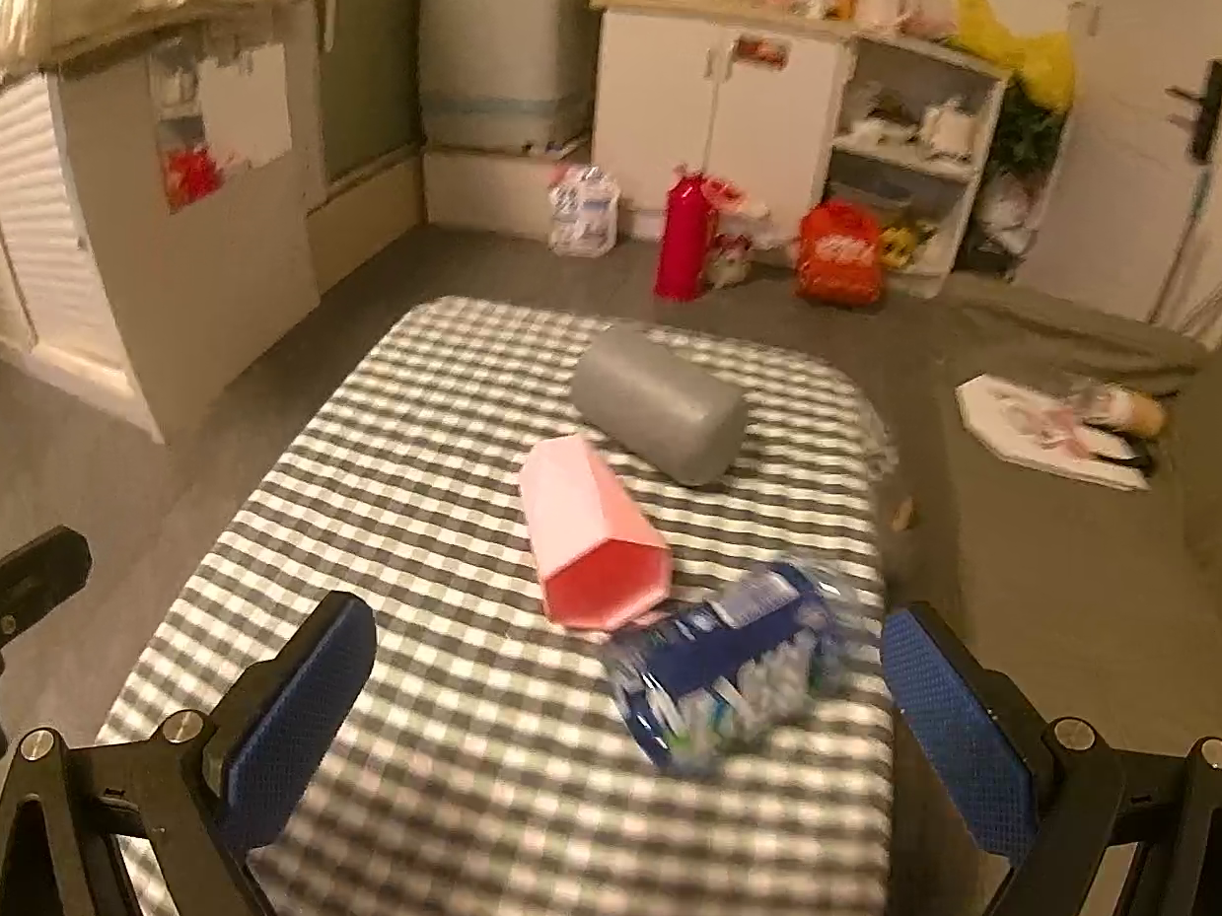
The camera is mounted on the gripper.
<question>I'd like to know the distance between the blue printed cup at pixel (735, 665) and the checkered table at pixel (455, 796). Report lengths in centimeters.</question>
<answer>14.0 centimeters</answer>
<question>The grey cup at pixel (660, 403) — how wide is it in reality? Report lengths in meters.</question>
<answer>0.068 meters</answer>
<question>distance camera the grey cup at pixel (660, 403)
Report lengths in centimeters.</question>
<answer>36.4 centimeters</answer>
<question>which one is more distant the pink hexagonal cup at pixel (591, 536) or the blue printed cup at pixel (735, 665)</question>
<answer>The pink hexagonal cup</answer>
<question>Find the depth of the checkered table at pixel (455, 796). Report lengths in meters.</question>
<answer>0.228 meters</answer>
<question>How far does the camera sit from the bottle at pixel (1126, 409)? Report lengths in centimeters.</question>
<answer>78.3 centimeters</answer>
